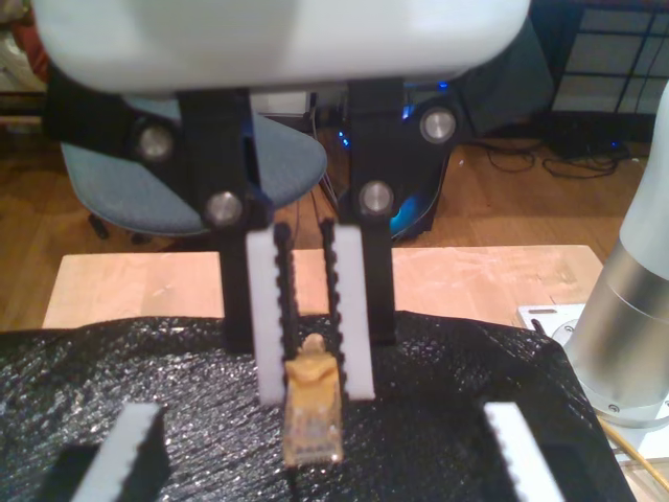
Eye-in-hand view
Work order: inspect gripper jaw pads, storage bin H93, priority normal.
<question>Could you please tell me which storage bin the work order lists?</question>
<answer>The work order lists storage bin H93.</answer>
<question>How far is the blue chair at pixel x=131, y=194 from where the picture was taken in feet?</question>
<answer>4.1ft</answer>
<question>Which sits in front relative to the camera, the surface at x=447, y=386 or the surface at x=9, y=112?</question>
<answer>The surface at x=447, y=386</answer>
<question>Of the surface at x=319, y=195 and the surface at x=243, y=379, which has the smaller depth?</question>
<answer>The surface at x=243, y=379</answer>
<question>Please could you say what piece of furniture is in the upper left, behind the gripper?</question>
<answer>It is a chair with a blue-grey seat.</answer>
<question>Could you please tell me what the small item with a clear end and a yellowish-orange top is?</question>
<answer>It looks like a clear plastic cable connector with a yellowish-orange part.</answer>
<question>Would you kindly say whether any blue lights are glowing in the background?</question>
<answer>Yes, there are.</answer>
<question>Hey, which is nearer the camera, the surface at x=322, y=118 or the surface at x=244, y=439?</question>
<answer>The surface at x=244, y=439</answer>
